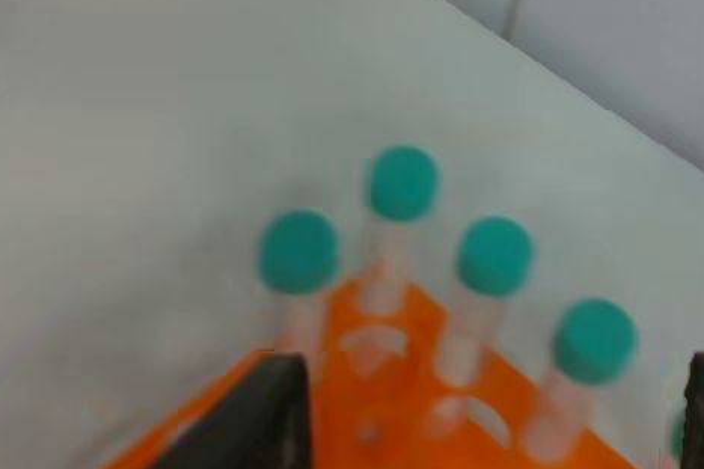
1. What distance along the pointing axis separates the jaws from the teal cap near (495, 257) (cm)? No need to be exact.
approx. 11 cm
